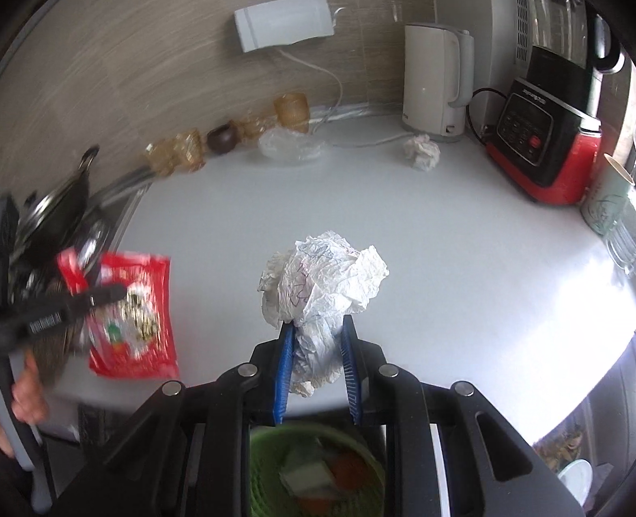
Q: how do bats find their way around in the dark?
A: most bats use echolocation, making calls and listening for the echoes.
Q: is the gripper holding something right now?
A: yes, it is
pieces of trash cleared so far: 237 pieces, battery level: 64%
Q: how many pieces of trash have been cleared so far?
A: 237 pieces of trash have been cleared so far.
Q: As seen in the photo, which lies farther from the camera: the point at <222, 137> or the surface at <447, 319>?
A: The point at <222, 137>.
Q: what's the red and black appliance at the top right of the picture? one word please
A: blender
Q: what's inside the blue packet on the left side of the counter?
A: the packet on the left is red, not blue, and i can't tell for sure what's in it.
